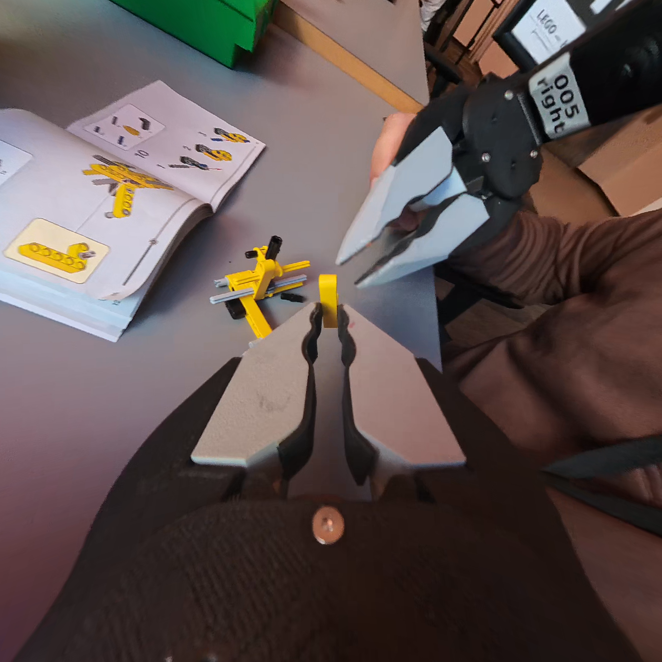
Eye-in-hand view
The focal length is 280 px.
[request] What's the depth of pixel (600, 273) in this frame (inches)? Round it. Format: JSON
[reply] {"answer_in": 12}
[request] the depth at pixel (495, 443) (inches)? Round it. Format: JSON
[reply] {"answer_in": 3}
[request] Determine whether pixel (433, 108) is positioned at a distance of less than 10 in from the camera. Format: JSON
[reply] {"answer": true}
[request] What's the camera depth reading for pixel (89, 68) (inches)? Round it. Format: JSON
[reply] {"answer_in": 9}
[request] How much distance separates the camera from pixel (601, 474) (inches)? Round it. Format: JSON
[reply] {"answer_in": 8}
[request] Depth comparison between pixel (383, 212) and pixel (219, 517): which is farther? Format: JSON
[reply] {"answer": "pixel (383, 212)"}
